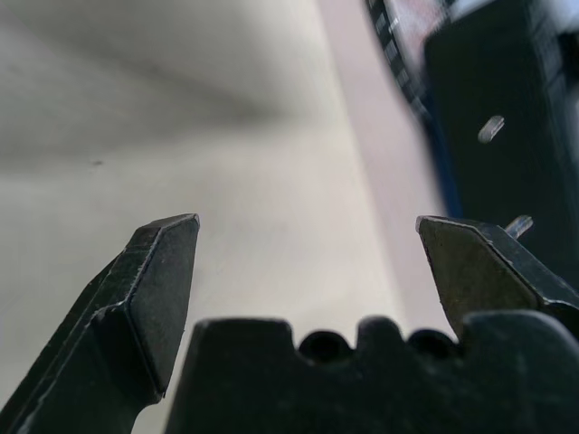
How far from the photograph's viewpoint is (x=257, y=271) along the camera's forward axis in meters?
0.152

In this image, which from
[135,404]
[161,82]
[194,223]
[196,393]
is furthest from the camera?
[161,82]

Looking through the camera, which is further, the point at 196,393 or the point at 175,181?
the point at 175,181

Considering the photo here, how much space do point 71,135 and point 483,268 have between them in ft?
0.419

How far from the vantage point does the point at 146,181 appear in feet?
0.426

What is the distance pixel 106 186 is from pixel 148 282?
69 millimetres

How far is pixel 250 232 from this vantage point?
15.6 centimetres

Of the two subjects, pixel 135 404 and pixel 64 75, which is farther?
pixel 64 75

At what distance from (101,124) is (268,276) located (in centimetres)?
8.8

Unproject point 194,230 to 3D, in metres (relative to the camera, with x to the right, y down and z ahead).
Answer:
(-0.027, 0.004, 0.106)

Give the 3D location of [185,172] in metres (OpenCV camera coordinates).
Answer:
(-0.039, -0.018, 0.142)

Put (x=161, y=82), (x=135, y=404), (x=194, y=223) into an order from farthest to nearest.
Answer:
(x=161, y=82) → (x=194, y=223) → (x=135, y=404)

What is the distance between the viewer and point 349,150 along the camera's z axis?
24.5 centimetres

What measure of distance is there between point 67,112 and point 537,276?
14.0cm

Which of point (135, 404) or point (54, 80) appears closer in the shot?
point (135, 404)

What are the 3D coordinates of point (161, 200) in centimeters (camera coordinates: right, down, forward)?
(-4.5, -0.6, 13.2)

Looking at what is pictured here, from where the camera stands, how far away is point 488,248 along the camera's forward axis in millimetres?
71

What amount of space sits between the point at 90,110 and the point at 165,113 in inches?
1.12

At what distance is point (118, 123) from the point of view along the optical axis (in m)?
0.130

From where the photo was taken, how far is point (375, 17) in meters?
0.267

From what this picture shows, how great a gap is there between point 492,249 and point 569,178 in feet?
0.761

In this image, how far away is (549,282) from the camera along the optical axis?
61mm

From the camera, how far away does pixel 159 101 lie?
0.476 feet
